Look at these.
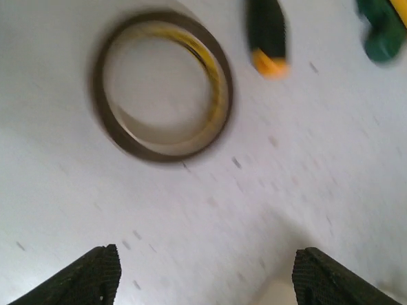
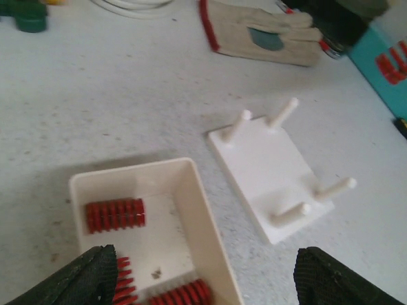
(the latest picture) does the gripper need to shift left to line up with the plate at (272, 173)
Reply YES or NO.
NO.
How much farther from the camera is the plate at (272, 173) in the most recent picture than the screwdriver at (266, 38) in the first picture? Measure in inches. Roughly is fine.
6 inches.
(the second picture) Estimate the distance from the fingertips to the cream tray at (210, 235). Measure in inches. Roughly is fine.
6 inches.
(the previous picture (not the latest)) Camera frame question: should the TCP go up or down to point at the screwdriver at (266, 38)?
Up.
